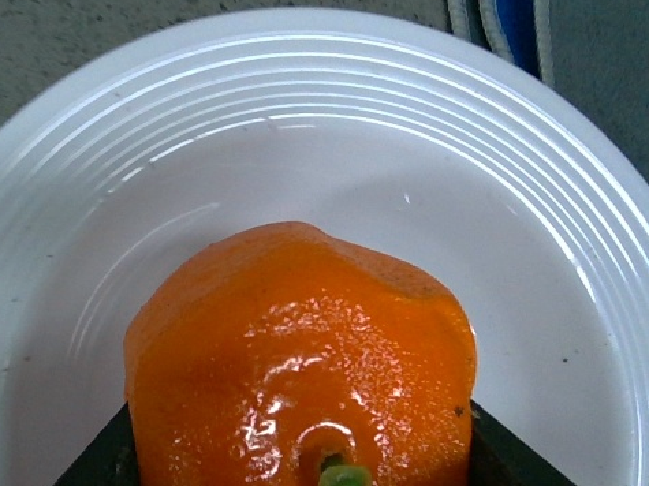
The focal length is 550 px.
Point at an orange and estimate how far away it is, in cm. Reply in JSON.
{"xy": [295, 352], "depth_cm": 7.5}
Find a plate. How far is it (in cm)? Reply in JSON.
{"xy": [375, 129], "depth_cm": 14.8}
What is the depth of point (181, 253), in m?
0.149
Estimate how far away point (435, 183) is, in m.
0.155
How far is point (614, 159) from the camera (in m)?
0.150
